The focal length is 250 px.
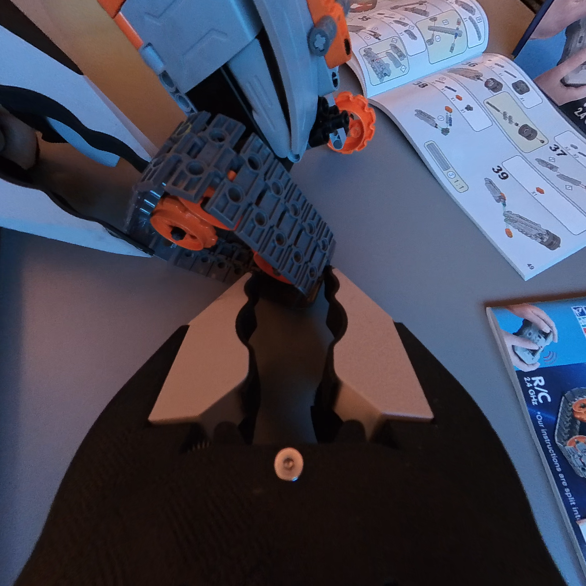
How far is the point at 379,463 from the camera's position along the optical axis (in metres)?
0.05

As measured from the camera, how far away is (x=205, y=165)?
0.275 ft

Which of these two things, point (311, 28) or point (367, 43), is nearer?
point (311, 28)

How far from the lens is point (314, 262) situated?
0.406 ft

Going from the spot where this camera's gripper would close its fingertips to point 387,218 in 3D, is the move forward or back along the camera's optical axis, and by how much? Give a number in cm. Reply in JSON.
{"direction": "forward", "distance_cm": 1.8}

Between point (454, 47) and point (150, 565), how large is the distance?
0.34 meters

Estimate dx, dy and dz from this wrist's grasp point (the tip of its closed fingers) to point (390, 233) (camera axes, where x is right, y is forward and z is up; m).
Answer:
(0.068, 0.015, 0.028)

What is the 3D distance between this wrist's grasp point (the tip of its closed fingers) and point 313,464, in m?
0.11

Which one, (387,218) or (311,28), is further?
(387,218)

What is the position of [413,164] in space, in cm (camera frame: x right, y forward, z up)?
(9.2, 18.6, 9.7)

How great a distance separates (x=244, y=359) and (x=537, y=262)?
194 millimetres

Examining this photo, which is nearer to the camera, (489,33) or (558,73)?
(558,73)

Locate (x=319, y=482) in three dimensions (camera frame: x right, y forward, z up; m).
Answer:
(0.005, 0.047, -0.037)

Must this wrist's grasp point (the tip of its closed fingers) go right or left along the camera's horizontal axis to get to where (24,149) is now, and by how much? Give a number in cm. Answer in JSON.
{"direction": "left", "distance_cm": 17.3}

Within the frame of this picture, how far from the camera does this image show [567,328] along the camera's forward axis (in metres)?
0.14

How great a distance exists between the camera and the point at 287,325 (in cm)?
14.9

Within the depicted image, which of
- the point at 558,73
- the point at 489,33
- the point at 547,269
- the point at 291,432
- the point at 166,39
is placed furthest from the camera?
the point at 489,33

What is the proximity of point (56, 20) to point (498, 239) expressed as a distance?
451 millimetres

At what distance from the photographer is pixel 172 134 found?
3.49 inches

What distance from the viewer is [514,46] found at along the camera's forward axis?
228mm

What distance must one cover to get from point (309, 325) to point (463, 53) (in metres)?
0.28

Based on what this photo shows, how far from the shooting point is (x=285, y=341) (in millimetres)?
146

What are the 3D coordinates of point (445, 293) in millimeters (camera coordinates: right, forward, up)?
(95, 154, 0)

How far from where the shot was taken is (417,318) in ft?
0.49

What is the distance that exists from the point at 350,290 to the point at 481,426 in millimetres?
65

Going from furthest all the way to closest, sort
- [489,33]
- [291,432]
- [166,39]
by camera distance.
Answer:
[489,33] → [291,432] → [166,39]

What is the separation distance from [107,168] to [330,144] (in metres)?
0.17
